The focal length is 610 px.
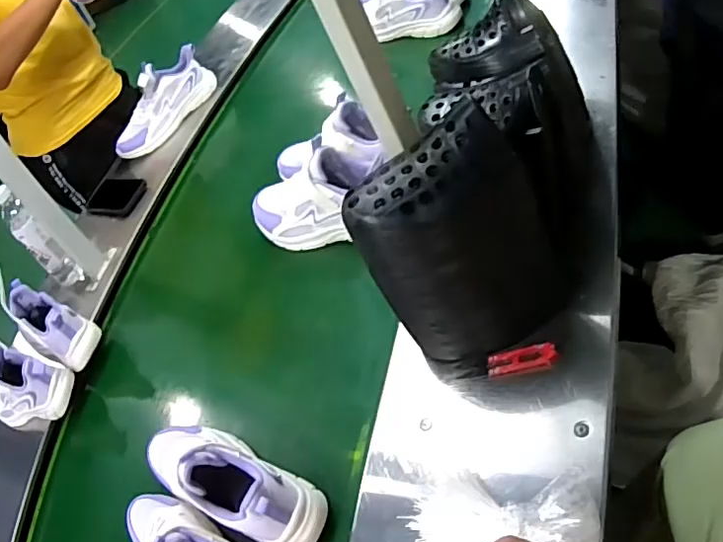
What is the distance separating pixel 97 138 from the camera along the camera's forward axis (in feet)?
3.834

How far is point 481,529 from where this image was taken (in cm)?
48.1

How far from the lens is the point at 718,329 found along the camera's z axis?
3.236 feet

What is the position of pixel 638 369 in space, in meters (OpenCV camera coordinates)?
(0.526, 0.194, 1.069)

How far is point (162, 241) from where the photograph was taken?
1.059 m

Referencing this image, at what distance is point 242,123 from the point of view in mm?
1230

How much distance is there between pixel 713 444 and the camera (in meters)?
0.479

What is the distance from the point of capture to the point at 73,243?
3.153 ft

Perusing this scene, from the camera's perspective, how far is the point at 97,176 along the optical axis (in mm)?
1192

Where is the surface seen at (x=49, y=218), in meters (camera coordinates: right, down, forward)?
(-0.540, -0.085, 0.933)

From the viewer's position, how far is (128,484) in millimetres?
751

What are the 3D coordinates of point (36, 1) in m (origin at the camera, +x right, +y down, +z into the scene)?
(-0.590, -0.441, 0.860)
